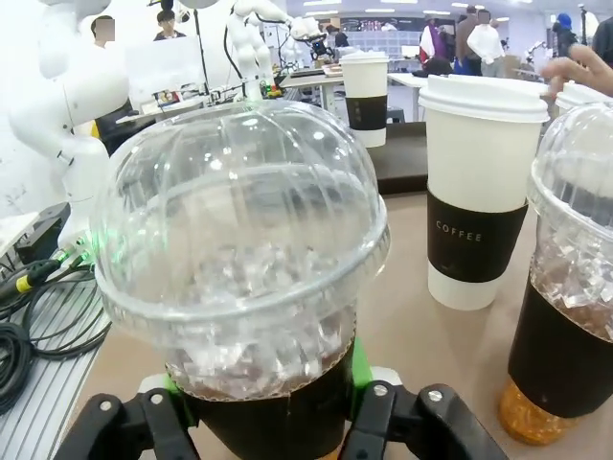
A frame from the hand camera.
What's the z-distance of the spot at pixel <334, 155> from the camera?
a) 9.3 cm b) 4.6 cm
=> a)
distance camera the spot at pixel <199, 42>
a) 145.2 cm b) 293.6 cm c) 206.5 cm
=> c)
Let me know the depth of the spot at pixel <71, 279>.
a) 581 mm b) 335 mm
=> a)
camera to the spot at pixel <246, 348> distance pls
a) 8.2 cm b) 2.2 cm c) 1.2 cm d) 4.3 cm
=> a)
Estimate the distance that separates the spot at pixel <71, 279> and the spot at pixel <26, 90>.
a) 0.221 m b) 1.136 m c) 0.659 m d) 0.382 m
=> d)
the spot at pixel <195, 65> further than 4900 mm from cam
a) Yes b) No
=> b)
